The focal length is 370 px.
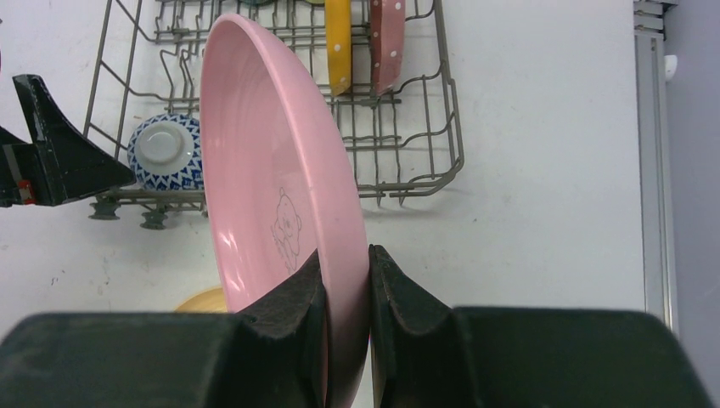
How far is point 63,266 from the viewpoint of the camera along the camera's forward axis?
462 mm

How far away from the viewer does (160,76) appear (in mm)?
538

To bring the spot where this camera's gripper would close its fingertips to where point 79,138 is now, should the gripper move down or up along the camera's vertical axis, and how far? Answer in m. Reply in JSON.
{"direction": "up", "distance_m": 0.075}

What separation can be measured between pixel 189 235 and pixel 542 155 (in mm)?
488

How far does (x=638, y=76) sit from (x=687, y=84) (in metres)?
0.066

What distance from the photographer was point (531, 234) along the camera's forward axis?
47.9 cm

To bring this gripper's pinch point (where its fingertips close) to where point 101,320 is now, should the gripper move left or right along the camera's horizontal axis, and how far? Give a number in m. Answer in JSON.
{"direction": "left", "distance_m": 0.020}

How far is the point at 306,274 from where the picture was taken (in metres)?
0.105

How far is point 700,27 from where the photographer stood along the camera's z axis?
54.5 centimetres

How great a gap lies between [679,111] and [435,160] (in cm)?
38.7

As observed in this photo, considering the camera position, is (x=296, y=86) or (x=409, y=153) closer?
(x=296, y=86)

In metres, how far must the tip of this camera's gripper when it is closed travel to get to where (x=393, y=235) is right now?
0.332

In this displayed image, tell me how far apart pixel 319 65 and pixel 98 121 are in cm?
32.4

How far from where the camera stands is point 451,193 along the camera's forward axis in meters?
0.493

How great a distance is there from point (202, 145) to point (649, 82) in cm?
65.4

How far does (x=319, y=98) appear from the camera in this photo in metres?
0.118

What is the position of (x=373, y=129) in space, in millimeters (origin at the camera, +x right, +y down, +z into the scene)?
(22, -103, 516)

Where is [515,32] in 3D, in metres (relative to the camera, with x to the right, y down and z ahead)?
(0.245, -0.263, 0.564)

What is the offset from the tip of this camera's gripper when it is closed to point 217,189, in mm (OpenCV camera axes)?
(-92, -28, 102)

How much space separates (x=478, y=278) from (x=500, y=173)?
0.480 feet

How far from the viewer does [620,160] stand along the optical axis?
0.509 metres

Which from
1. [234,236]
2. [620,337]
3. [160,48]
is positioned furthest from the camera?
[160,48]

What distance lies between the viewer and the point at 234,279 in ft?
0.820

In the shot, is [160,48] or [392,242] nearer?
[392,242]

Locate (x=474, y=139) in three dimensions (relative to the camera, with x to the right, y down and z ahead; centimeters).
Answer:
(16.3, -8.9, 51.5)

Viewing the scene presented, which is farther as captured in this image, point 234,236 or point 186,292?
point 186,292

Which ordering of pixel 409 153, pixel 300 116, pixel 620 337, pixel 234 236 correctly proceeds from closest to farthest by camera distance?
pixel 620 337
pixel 300 116
pixel 234 236
pixel 409 153
